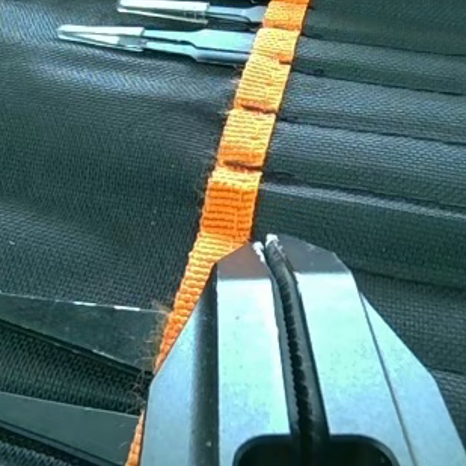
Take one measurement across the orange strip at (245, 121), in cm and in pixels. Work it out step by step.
Actual size ≈ 1.0 cm
Opposite edges: (228, 117), (272, 129)
Size in the image = √((272 - 228)² + (129 - 117)²) = 46 px
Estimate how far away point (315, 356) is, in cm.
6.5
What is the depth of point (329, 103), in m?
0.13
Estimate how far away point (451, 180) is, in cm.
11.8
